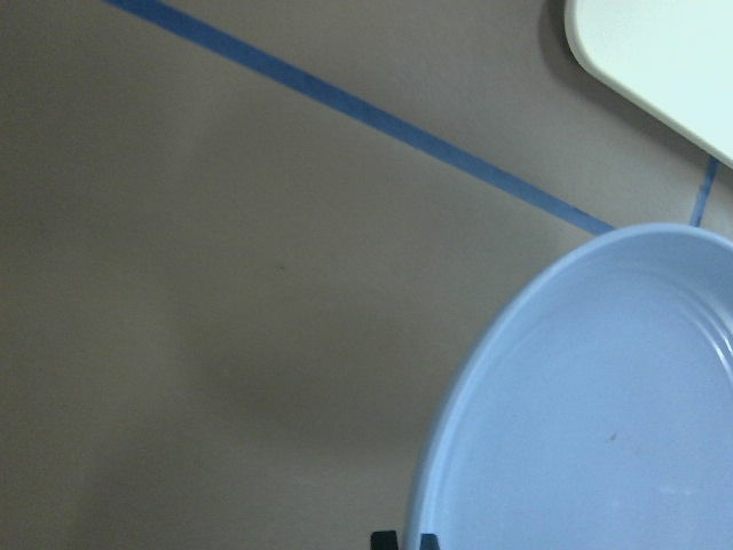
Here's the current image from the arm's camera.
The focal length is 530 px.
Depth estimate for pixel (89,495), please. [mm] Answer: Roughly 222 mm.
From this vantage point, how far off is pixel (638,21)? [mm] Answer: 310 mm from the camera.
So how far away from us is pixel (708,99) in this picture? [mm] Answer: It's 339 mm away.
